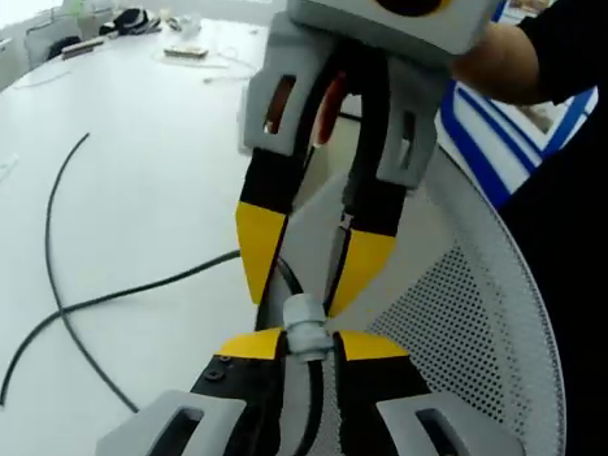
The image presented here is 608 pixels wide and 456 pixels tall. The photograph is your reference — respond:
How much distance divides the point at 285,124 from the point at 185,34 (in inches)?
52.85

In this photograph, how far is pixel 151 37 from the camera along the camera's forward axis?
945 millimetres

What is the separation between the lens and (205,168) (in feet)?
1.444

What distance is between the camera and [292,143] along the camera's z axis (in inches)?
4.23

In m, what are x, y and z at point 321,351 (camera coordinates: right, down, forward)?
(0.008, 0.055, 0.114)

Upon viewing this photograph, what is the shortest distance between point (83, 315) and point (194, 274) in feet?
0.509

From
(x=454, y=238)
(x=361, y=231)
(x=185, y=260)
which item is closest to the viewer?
(x=361, y=231)

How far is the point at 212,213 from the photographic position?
1.254ft

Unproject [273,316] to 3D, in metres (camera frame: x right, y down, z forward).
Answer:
(-0.035, 0.103, 0.308)

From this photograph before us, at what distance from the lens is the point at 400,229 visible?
0.215 meters

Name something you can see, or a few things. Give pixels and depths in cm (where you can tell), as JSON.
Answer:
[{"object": "black cable", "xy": [63, 309]}, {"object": "table", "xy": [148, 114], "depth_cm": 50.7}, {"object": "small white cable gland", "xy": [307, 330]}, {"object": "white perforated panel", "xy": [473, 309], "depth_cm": 14.4}]

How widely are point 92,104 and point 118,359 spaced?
0.618 m

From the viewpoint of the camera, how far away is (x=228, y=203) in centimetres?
40.2

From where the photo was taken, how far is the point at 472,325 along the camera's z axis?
0.141 meters

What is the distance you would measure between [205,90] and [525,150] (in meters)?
1.527

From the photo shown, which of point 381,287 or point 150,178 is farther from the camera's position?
point 150,178

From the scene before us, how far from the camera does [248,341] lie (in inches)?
3.80

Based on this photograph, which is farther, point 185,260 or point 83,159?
point 83,159
